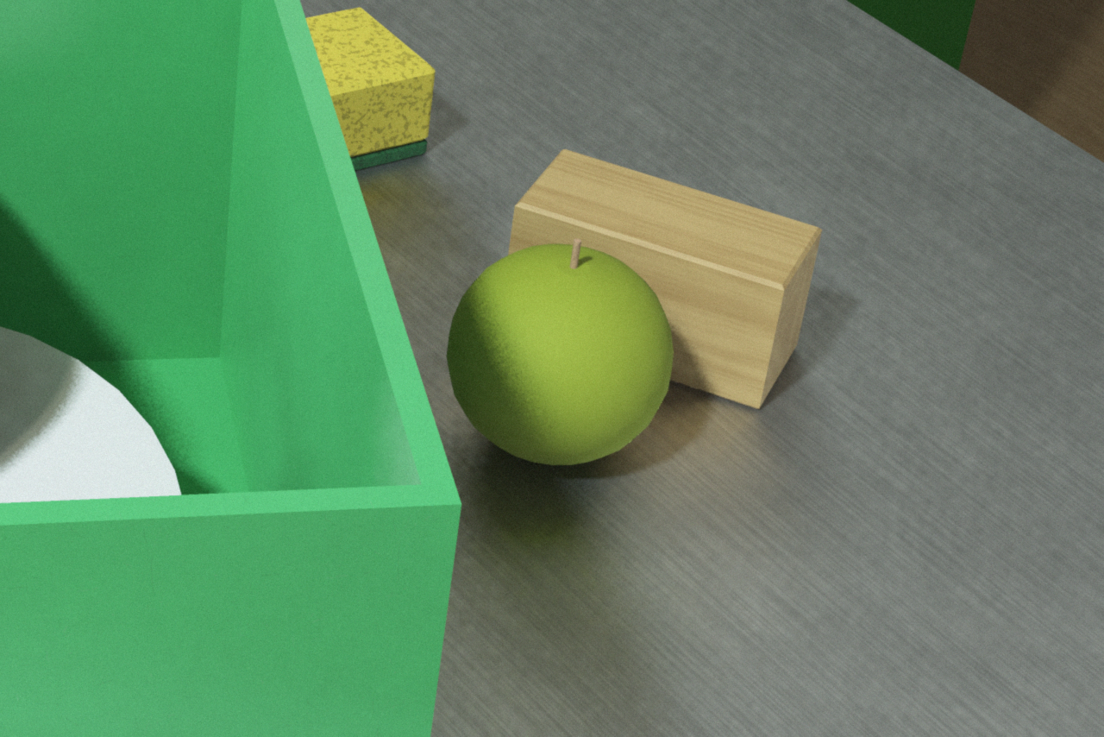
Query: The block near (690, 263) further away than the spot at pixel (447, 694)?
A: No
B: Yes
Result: B
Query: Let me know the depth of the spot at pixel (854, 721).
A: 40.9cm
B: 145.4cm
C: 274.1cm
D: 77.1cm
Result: D
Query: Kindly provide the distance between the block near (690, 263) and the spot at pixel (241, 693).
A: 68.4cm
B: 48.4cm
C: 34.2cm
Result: C
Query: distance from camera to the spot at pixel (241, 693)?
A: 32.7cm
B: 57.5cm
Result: B
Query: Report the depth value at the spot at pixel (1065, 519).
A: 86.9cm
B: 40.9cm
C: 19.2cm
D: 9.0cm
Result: A
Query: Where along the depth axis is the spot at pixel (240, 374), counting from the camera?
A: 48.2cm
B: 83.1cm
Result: B
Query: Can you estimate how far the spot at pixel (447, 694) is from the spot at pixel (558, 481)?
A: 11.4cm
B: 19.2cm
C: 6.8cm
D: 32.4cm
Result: A
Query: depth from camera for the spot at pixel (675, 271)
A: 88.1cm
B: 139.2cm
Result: A
